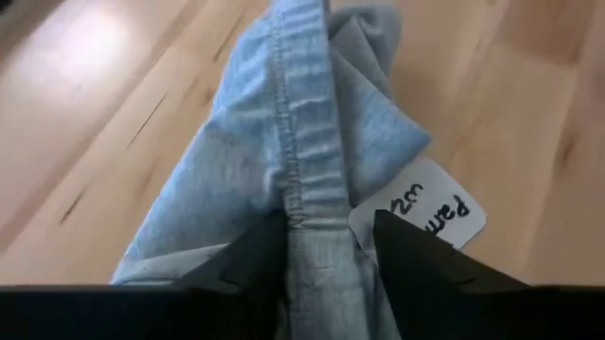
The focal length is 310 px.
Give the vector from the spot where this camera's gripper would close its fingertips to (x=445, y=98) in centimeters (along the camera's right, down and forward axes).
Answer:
(4.8, -4.9, 1.6)

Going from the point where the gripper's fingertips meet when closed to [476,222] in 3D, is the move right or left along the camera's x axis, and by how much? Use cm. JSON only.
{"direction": "right", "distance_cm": 5.1}

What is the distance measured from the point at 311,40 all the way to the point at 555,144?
0.101 meters

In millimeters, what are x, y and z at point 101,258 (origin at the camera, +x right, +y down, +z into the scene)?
(-75, 32, 112)

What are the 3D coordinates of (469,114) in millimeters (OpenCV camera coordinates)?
(66, -23, 122)

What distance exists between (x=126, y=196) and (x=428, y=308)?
0.112 m

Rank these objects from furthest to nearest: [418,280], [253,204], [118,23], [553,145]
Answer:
[118,23], [553,145], [253,204], [418,280]

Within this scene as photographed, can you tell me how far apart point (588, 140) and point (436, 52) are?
0.067 metres

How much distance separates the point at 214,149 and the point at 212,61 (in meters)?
0.057

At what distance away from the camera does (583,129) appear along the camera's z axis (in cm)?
11.8

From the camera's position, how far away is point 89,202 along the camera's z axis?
4.66 inches

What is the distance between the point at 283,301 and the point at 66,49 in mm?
153

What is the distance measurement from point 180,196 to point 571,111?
15.1 cm

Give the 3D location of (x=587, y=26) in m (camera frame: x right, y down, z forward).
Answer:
(0.124, -0.064, 0.133)

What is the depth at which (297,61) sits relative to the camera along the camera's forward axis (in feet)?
0.334

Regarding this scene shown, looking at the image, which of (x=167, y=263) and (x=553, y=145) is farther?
(x=553, y=145)

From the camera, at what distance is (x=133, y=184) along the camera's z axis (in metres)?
0.120

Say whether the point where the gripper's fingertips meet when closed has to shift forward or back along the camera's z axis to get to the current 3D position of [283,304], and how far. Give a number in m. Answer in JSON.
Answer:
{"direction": "back", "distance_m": 0.019}

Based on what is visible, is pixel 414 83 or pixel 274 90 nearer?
pixel 274 90

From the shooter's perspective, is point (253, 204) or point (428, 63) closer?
point (253, 204)

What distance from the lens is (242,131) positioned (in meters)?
0.101

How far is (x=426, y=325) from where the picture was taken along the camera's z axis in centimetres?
6.9

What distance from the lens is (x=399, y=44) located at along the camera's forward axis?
135 millimetres

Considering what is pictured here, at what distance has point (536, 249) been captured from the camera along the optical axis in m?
0.105

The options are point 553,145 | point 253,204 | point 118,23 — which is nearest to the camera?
point 253,204

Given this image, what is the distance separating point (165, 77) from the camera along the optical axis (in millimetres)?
135

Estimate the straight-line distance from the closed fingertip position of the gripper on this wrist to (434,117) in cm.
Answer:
6.0
